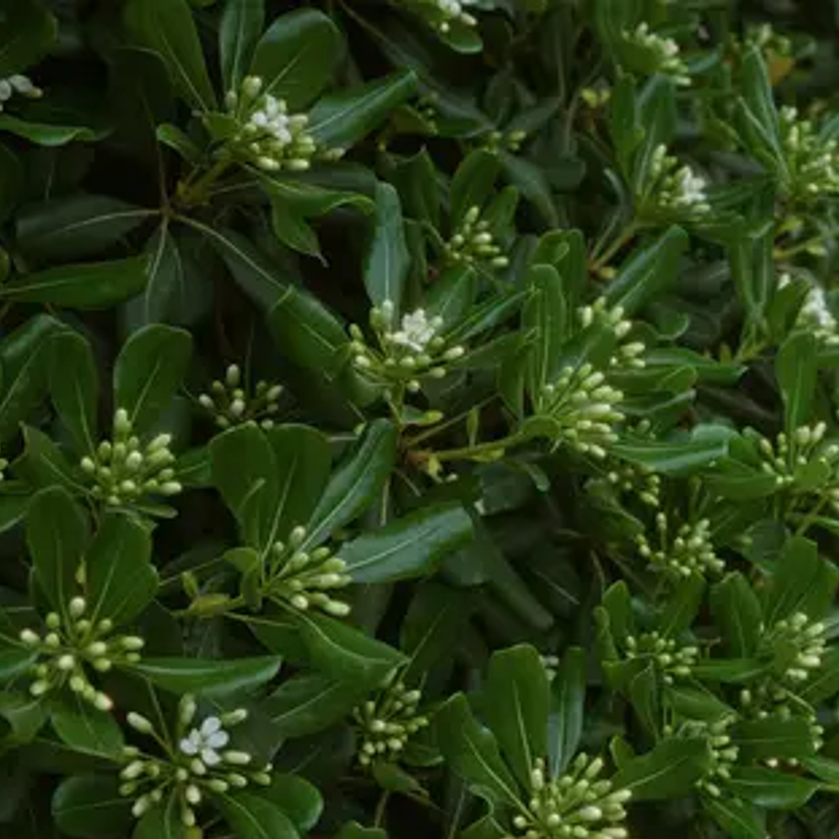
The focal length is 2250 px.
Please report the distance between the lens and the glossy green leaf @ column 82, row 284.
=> 38.6 inches.
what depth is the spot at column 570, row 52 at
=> 48.6 inches.
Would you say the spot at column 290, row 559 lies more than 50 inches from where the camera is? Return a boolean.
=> False
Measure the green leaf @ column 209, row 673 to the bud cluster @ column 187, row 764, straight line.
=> 2.1 inches.
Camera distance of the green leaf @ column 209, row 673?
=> 35.9 inches.
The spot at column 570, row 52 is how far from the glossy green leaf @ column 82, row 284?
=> 14.1 inches.
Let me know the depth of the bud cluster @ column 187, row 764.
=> 37.1 inches.
